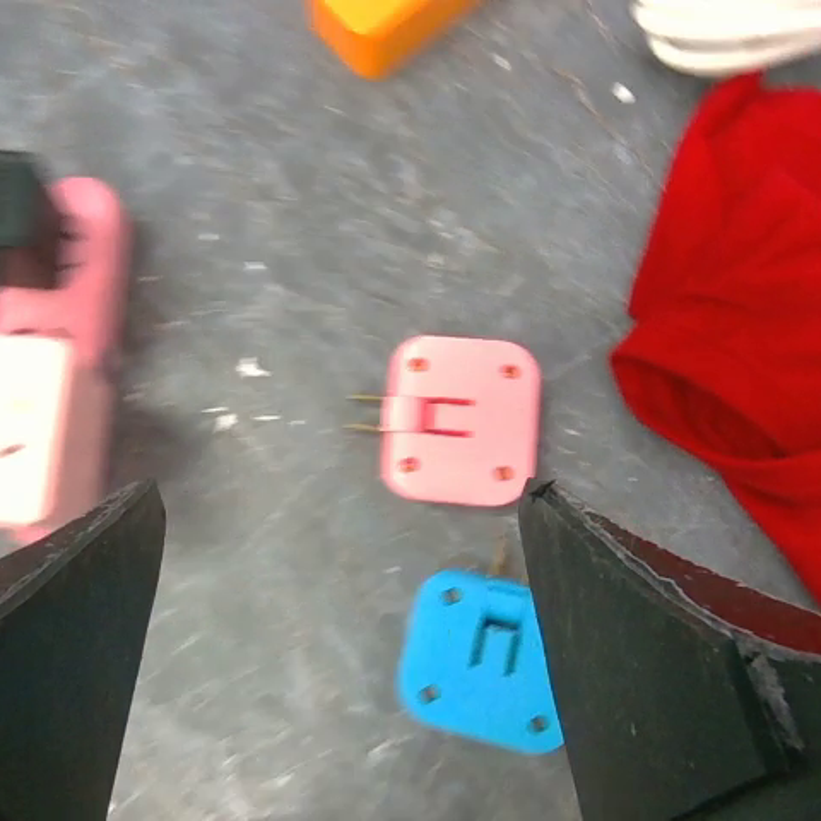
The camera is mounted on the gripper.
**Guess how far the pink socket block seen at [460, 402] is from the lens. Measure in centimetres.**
28.7cm

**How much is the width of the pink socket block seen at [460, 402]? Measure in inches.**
2.4in

